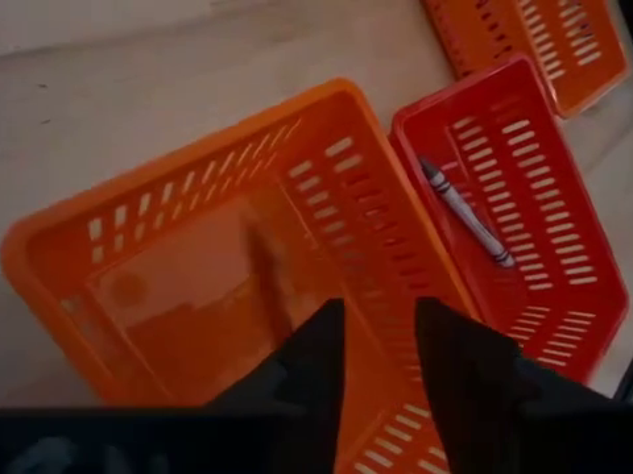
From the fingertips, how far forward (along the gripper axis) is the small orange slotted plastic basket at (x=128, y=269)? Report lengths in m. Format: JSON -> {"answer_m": 0.044}
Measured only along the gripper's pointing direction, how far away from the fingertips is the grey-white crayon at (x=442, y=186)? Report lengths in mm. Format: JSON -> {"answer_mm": 134}
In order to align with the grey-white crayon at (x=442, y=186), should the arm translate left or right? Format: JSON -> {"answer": "right"}
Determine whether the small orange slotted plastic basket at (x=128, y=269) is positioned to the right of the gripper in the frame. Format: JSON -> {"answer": false}
